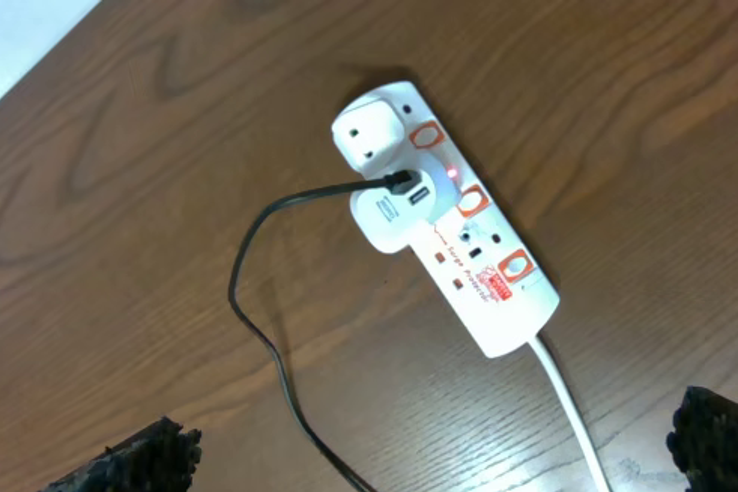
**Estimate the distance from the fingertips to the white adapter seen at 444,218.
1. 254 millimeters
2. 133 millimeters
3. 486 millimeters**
1.

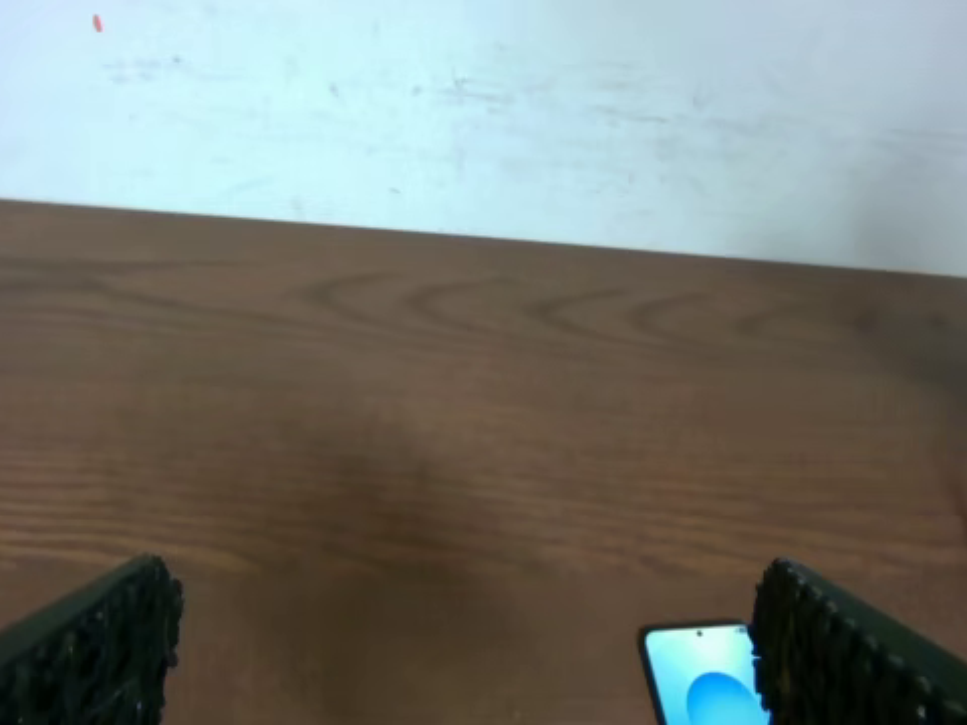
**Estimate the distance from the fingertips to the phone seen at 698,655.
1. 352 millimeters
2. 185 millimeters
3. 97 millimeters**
1.

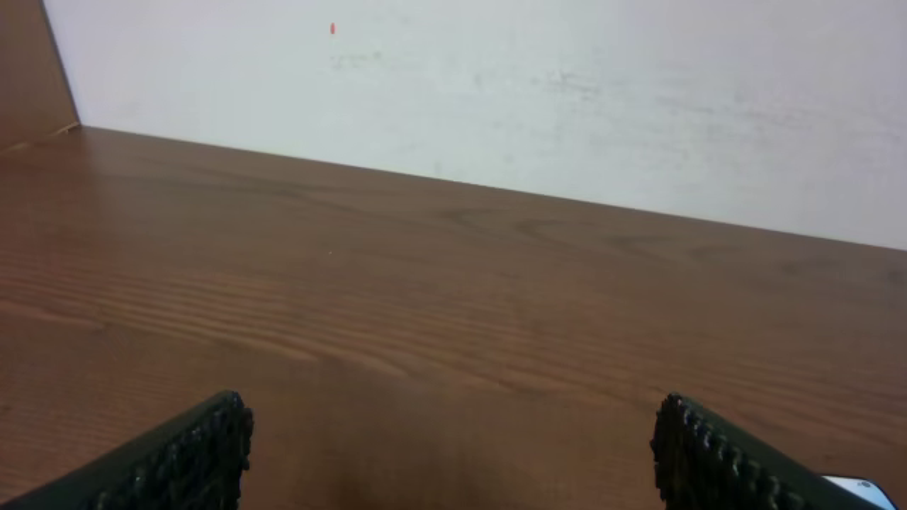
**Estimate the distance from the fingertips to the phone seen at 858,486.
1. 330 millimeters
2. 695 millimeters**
1.

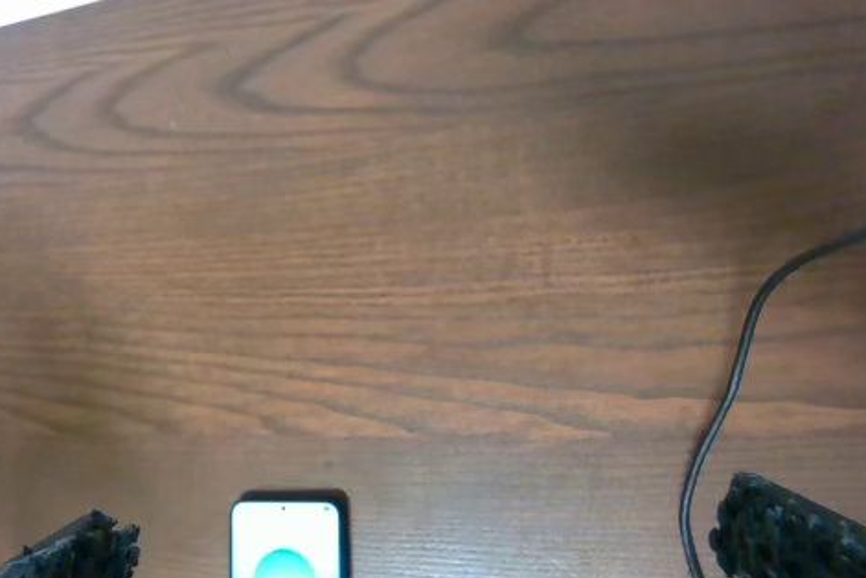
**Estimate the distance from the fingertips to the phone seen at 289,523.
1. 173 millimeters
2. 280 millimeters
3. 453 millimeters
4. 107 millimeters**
2.

